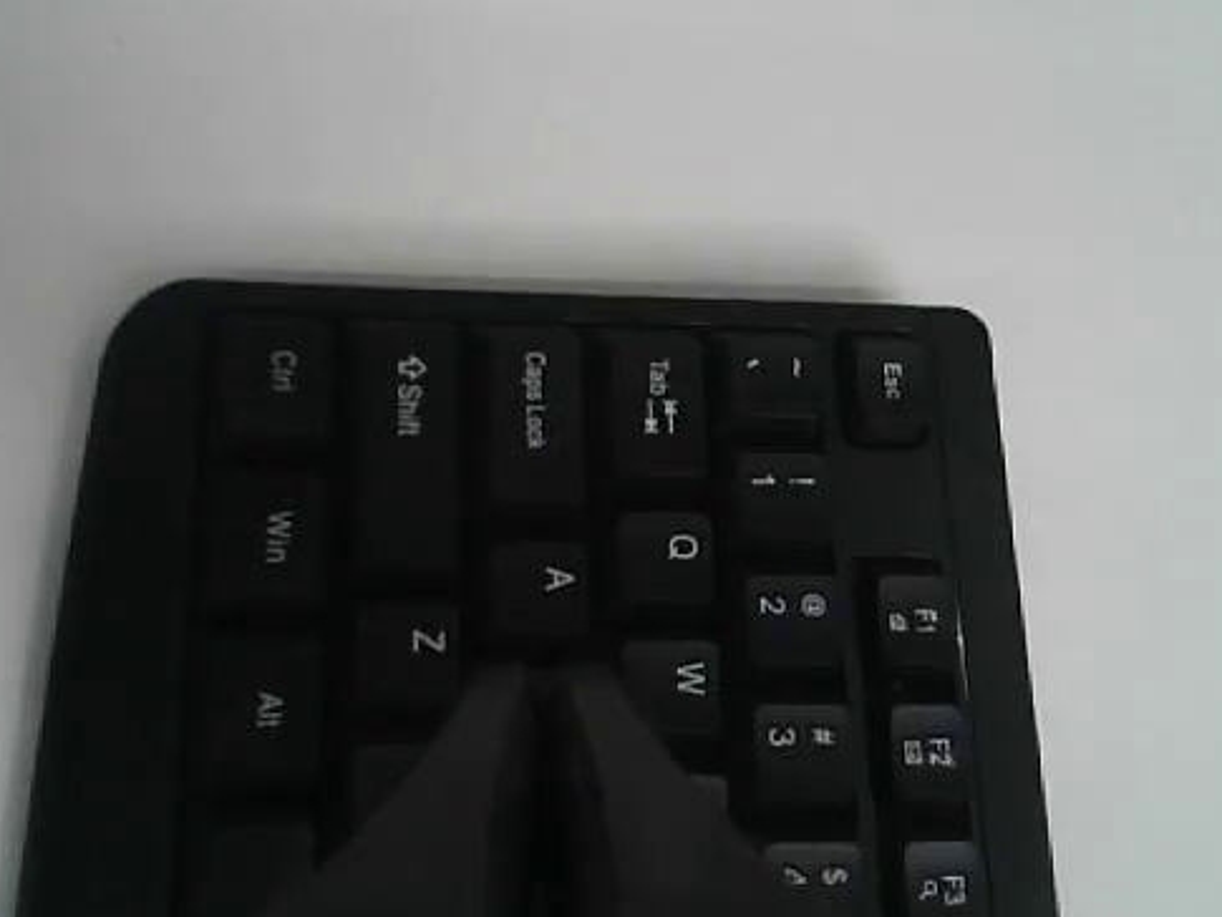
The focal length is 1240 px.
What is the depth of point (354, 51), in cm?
21.7
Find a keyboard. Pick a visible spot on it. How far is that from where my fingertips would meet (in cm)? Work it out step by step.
Where the fingertips would meet: at (543, 816), depth: about 12.0 cm
Keyboard: at (359, 492), depth: about 17.8 cm
Ahead = object depth - fingertip depth = 17.8 - 12.0 = 5.8 cm
Right of the fingertips: about -2.6 cm
Down from the fingertips: about -3.0 cm
Distance = sqrt(ahead^2 + right^2 + down^2) = sqrt(5.8^2 + (-2.6)^2 + (-3.0)^2) = 7.0 cm
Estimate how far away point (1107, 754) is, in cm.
20.9
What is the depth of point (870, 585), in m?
0.188
